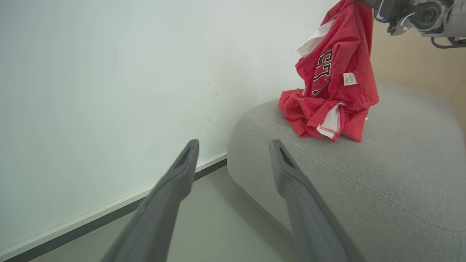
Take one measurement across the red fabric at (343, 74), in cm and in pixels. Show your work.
Physical span ≈ 16.5 cm
Opposite edges: (303, 57), (376, 89)
Span in the image = √((376 − 303)² + (89 − 57)²) = 80 px
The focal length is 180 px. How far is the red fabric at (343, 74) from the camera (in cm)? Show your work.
Depth = focal length × physical span / span in the image = 180 × 16.5 / 80 = 37.1 cm
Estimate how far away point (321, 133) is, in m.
0.362
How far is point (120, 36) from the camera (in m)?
0.348
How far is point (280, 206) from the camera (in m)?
0.435
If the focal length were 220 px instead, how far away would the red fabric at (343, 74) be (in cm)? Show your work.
Depth = focal length × physical span / span in the image = 220 × 16.5 / 80 = 45.4 cm
